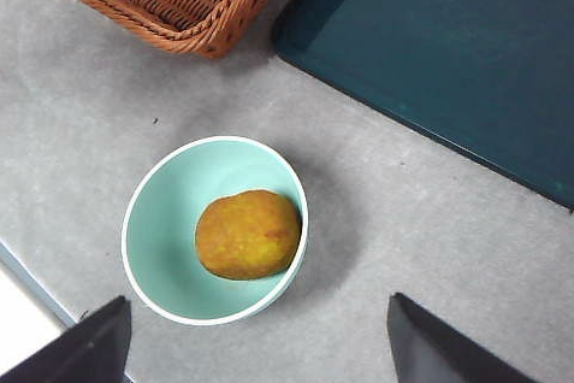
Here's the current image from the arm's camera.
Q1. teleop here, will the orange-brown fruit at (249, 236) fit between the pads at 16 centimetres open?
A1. yes

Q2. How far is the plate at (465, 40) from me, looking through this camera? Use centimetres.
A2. about 38.3 centimetres

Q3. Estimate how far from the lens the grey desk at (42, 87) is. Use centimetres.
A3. about 48.7 centimetres

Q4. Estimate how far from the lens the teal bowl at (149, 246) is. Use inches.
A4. about 14.1 inches

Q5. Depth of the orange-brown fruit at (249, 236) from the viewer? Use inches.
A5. about 12.8 inches

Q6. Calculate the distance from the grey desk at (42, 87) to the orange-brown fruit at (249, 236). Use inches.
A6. about 10.8 inches

